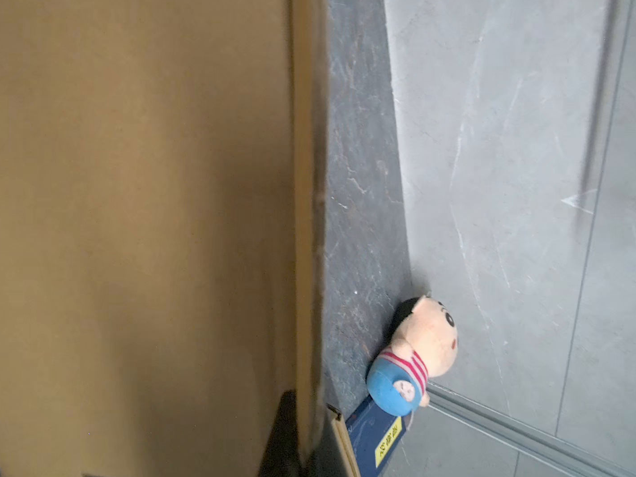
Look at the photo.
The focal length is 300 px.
more distant of the spot at (406, 158) / the panel seen at (103, 199): The spot at (406, 158)
the spot at (570, 250) distance from lens: 41.1cm
true distance the spot at (380, 432) to the panel seen at (103, 199): 51.5cm
measured depth of the spot at (380, 432): 48.4cm
